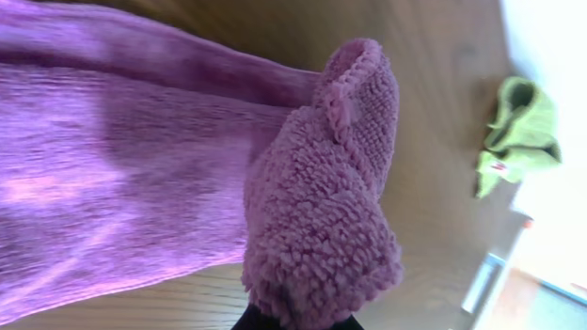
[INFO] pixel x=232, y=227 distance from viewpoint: 15.7 cm
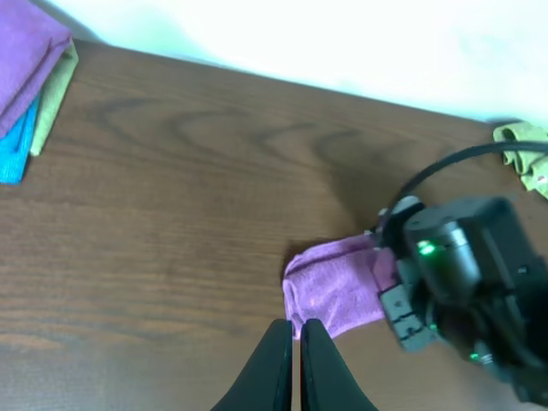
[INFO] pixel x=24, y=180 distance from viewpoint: 39.6 cm
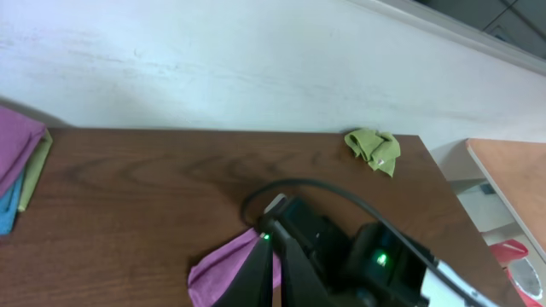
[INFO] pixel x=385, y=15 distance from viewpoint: 54.9 cm
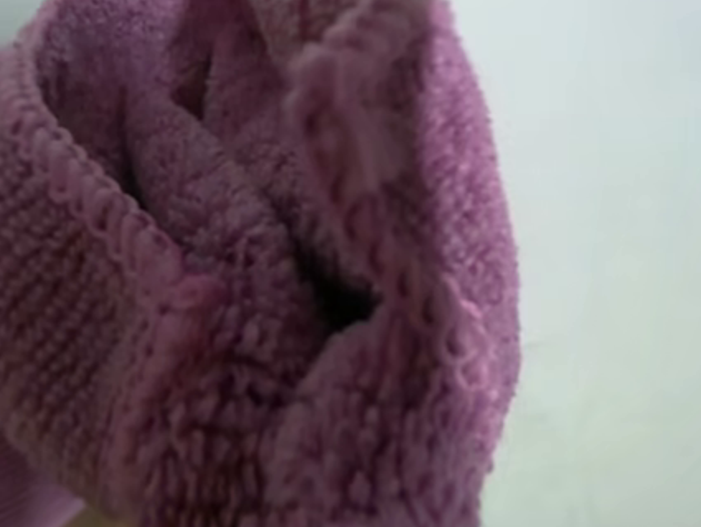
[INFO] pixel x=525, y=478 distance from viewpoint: 40.6 cm
